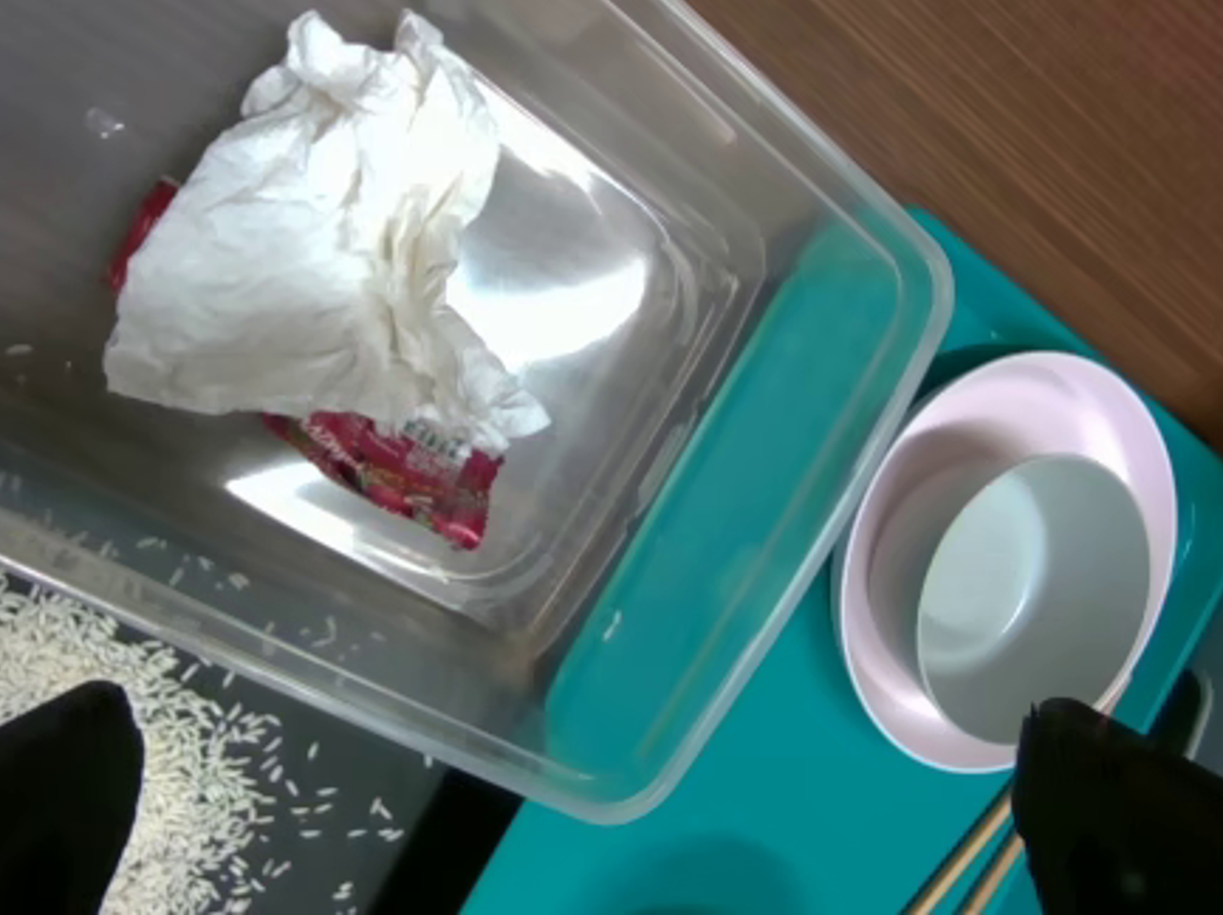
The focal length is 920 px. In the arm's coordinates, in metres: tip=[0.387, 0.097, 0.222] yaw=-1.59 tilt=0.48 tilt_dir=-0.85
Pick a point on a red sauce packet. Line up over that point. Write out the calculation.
Red sauce packet: pixel (419, 475)
Spot straight below the gripper: (349, 437)
Error right in the image ~ 0.021 m
Error up in the image ~ -0.014 m
Image right, in the arm's axes = (cos(yaw), sin(yaw)) = (cos(-1.59), sin(-1.59)) = (-0.019, -1.000)
Image up, in the arm's axes = (-sin(yaw), cos(yaw)) = (1.000, -0.019)
Move = error right * image right + error up * image up = 0.021 * (-0.019, -1.000) + (-0.014) * (1.000, -0.019) = (-0.014, -0.021) m
Target = tip + move = (0.387, 0.097) + (-0.014, -0.021) = (0.373, 0.076) m
Distance to move = sqrt((-0.014)**2 + (-0.021)**2) = 0.025 m
Already lined up (within 0.02 m)? 0.025 >= 0.02, so no
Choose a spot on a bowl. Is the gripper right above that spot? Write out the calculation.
Bowl: pixel (1040, 563)
Spot straight below the gripper: (349, 437)
Error right in the image ~ 0.304 m
Error up in the image ~ -0.077 m
Image right, in the arm's axes = (cos(yaw), sin(yaw)) = (cos(-1.59), sin(-1.59)) = (-0.019, -1.000)
Image up, in the arm's axes = (-sin(yaw), cos(yaw)) = (1.000, -0.019)
Move = error right * image right + error up * image up = 0.304 * (-0.019, -1.000) + (-0.077) * (1.000, -0.019) = (-0.083, -0.303) m
Target = tip + move = (0.387, 0.097) + (-0.083, -0.303) = (0.304, -0.206) m
Distance to move = sqrt((-0.083)**2 + (-0.303)**2) = 0.314 m
Lined up (within 0.02 m)? 0.314 >= 0.02, so no
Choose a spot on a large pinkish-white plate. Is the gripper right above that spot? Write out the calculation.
Large pinkish-white plate: pixel (1040, 405)
Spot straight below the gripper: (349, 437)
Error right in the image ~ 0.296 m
Error up in the image ~ -0.004 m
Image right, in the arm's axes = (cos(yaw), sin(yaw)) = (cos(-1.59), sin(-1.59)) = (-0.019, -1.000)
Image up, in the arm's axes = (-sin(yaw), cos(yaw)) = (1.000, -0.019)
Move = error right * image right + error up * image up = 0.296 * (-0.019, -1.000) + (-0.004) * (1.000, -0.019) = (-0.010, -0.296) m
Target = tip + move = (0.387, 0.097) + (-0.010, -0.296) = (0.377, -0.199) m
Distance to move = sqrt((-0.010)**2 + (-0.296)**2) = 0.296 m
Lined up (within 0.02 m)? 0.296 >= 0.02, so no
